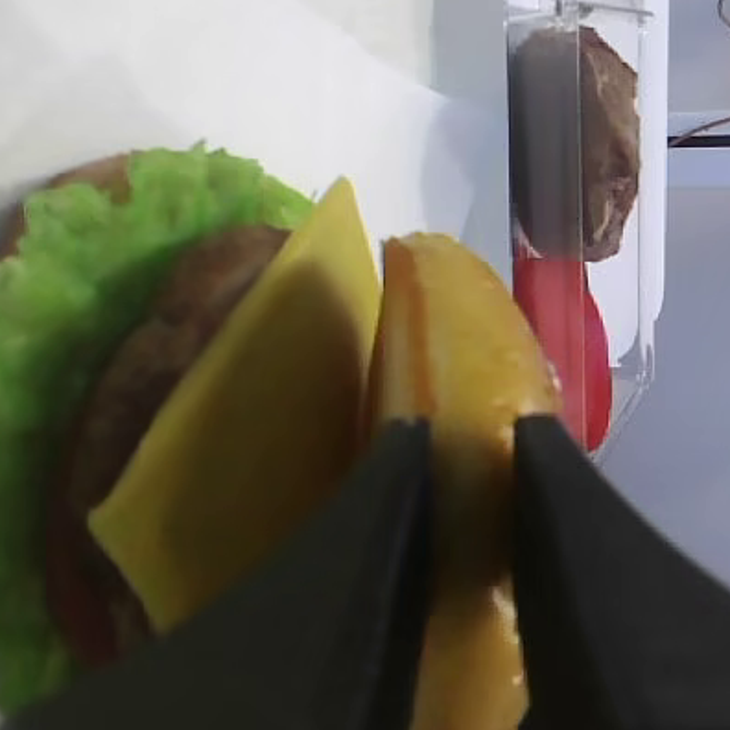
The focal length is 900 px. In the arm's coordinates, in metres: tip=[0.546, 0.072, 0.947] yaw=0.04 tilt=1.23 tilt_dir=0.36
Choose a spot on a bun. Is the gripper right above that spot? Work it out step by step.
Bun: at (459, 341)
Going straight down, the gripper lands at: (227, 491)
Error right in the picture ≈ 0.007 m
Error up in the picture ≈ 0.023 m
Picture right, in the arm's axes = (cos(yaw), sin(yaw)) = (cos(0.04), sin(0.04)) = (0.999, 0.040)
Picture up, in the arm's axes = (-sin(yaw), cos(yaw)) = (-0.040, 0.999)
Move = error right × picture right + error up × picture up = 0.007 × (0.999, 0.040) + 0.023 × (-0.040, 0.999) = (0.006, 0.023) m
Target = tip + move = (0.546, 0.072) + (0.006, 0.023) = (0.552, 0.095) m
Length of the move = √(0.006² + 0.023²) = 0.024 m
Lined up (within 0.02 m)? 0.024 ≥ 0.02, so no
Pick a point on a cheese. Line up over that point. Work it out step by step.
Cheese: at (246, 443)
Going straight down, the gripper lands at: (227, 491)
Error right in the picture ≈ 0.003 m
Error up in the picture ≈ 0.006 m
Picture right, in the arm's axes = (cos(yaw), sin(yaw)) = (cos(0.04), sin(0.04)) = (0.999, 0.040)
Picture up, in the arm's axes = (-sin(yaw), cos(yaw)) = (-0.040, 0.999)
Move = error right × picture right + error up × picture up = 0.003 × (0.999, 0.040) + 0.006 × (-0.040, 0.999) = (0.003, 0.006) m
Target = tip + move = (0.546, 0.072) + (0.003, 0.006) = (0.549, 0.078) m
Length of the move = √(0.003² + 0.006²) = 0.007 m
Lined up already (within 0.02 m)? 0.007 < 0.02, so yes
